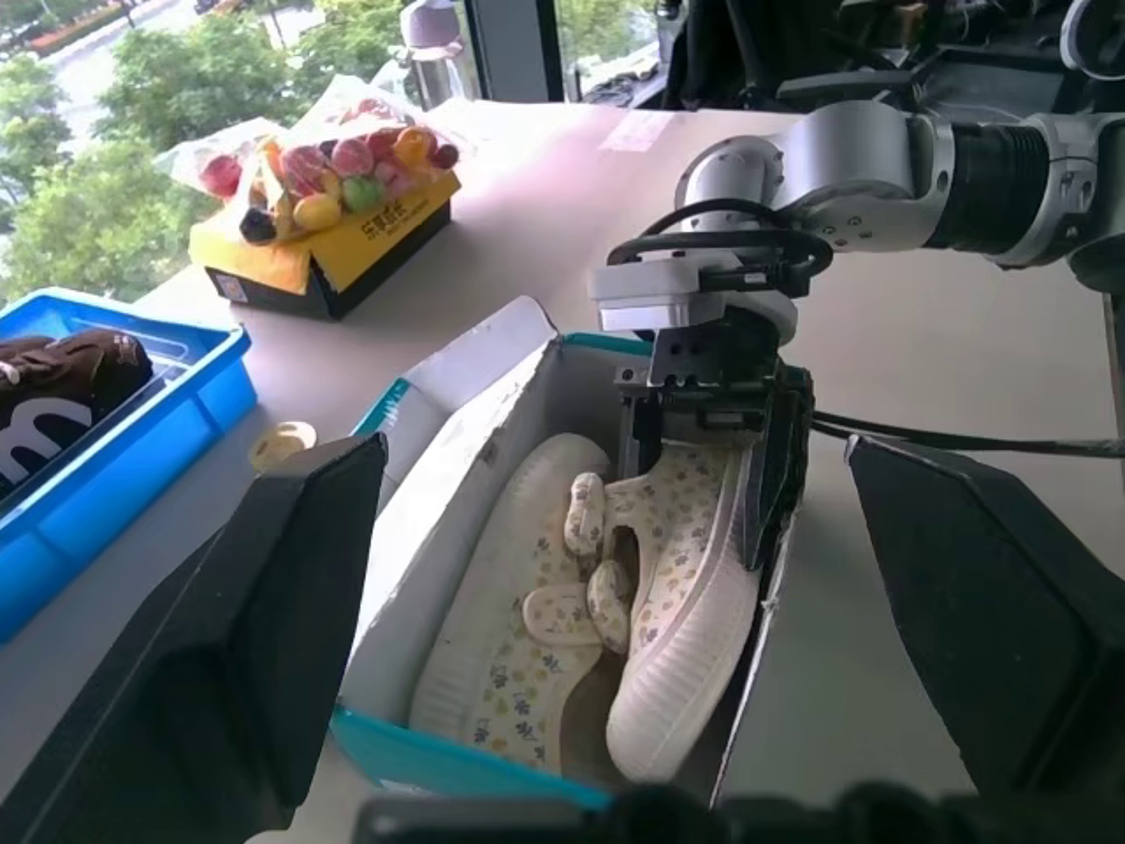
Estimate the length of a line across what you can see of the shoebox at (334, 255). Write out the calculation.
Physical size ≈ 18.1 cm
Edges: (209, 279), (430, 237)
Size in the image = √((430 − 209)² + (279 − 237)²) = 225 px
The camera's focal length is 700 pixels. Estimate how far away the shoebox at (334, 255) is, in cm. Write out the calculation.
Depth = focal length × physical size / size in the image = 700 × 18.1 / 225 = 56.3 cm
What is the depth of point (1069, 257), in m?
0.312
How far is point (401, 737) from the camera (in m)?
0.216
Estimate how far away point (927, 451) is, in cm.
8.8
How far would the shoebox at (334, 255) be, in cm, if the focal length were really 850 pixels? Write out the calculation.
Depth = focal length × physical size / size in the image = 850 × 18.1 / 225 = 68.4 cm
